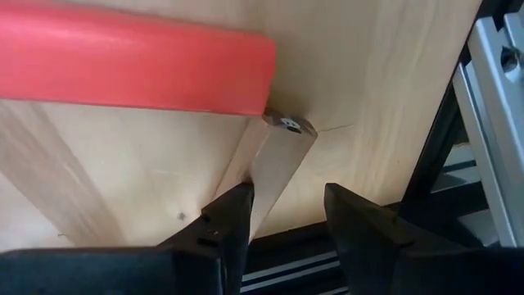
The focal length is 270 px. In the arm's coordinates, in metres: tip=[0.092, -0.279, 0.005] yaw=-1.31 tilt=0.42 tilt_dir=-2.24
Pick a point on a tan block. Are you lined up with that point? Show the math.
Tan block: at (274, 156)
Spot straight below the gripper: (286, 191)
Gap right in the image: about -0.005 m
Gap up in the image: about 0.020 m
Image right, in the arm's axes = (cos(yaw), sin(yaw)) = (cos(-1.31), sin(-1.31)) = (0.258, -0.966)
Image up, in the arm's axes = (-sin(yaw), cos(yaw)) = (0.966, 0.258)
Move = gap right * image right + gap up * image up = -0.005 * (0.258, -0.966) + 0.020 * (0.966, 0.258) = (0.018, 0.010) m
Target = tip + move = (0.092, -0.279) + (0.018, 0.010) = (0.110, -0.269) m
Length of the move = sqrt(0.018^2 + 0.010^2) = 0.021 m
Lined up (within 0.02 m)? 0.021 >= 0.02, so no
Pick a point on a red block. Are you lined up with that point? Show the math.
Red block: at (131, 70)
Spot straight below the gripper: (286, 191)
Gap right in the image: about -0.045 m
Gap up in the image: about 0.056 m
Image right, in the arm's axes = (cos(yaw), sin(yaw)) = (cos(-1.31), sin(-1.31)) = (0.258, -0.966)
Image up, in the arm's axes = (-sin(yaw), cos(yaw)) = (0.966, 0.258)
Move = gap right * image right + gap up * image up = -0.045 * (0.258, -0.966) + 0.056 * (0.966, 0.258) = (0.042, 0.058) m
Target = tip + move = (0.092, -0.279) + (0.042, 0.058) = (0.134, -0.221) m
Length of the move = sqrt(0.042^2 + 0.058^2) = 0.072 m
Lined up (within 0.02 m)? 0.072 >= 0.02, so no
